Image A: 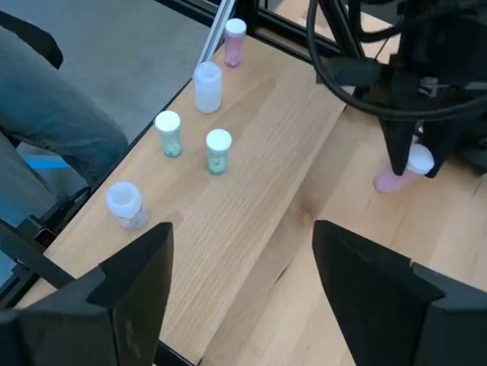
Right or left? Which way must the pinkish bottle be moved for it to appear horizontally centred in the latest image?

left

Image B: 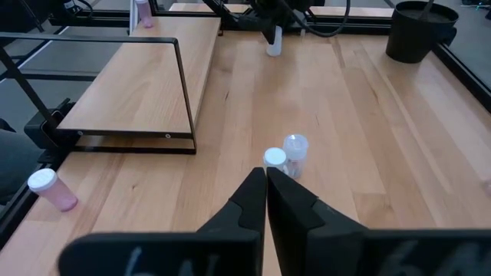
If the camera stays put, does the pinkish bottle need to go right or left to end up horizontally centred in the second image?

right

